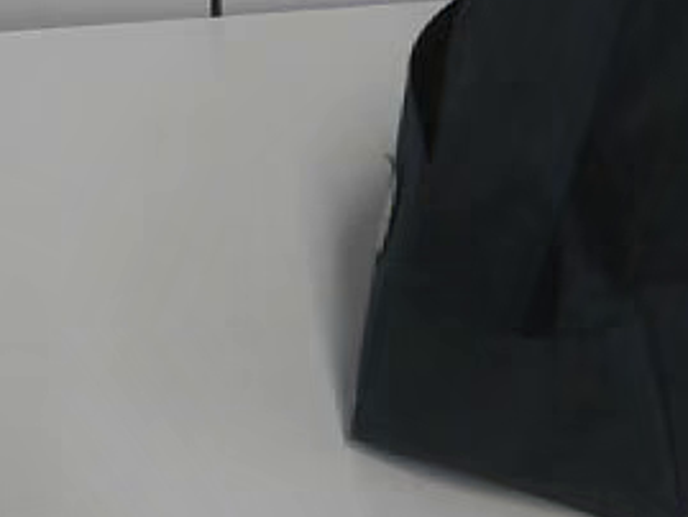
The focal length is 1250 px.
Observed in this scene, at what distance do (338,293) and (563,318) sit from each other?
0.152m

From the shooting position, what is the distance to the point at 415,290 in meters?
0.435

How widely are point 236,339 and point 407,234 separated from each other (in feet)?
0.429

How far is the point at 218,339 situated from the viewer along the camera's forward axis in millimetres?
532

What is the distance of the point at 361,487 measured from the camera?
47.4 cm

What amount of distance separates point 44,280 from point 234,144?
133mm

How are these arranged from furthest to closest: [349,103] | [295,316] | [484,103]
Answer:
[349,103], [295,316], [484,103]

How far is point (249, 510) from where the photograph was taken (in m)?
0.464

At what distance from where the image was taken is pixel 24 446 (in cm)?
48.3

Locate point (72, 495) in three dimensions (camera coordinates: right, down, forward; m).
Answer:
(-0.102, 0.089, 0.466)

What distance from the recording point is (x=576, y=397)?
43.9cm

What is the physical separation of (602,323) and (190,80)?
330mm

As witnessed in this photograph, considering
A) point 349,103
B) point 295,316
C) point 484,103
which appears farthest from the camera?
point 349,103

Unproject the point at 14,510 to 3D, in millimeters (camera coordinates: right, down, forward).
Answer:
(-122, 94, 459)

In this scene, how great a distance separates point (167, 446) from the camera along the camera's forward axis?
485mm

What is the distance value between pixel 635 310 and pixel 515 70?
9.1 centimetres

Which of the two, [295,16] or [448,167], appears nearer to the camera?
[448,167]

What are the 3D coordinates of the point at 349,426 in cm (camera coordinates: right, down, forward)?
(0.2, 6.6, 49.8)

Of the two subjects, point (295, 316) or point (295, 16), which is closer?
point (295, 316)

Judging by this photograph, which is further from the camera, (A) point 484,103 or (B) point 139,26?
(B) point 139,26

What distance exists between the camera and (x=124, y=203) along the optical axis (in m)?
0.600

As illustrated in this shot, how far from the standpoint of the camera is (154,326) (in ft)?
1.758

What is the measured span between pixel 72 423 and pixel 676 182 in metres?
0.244
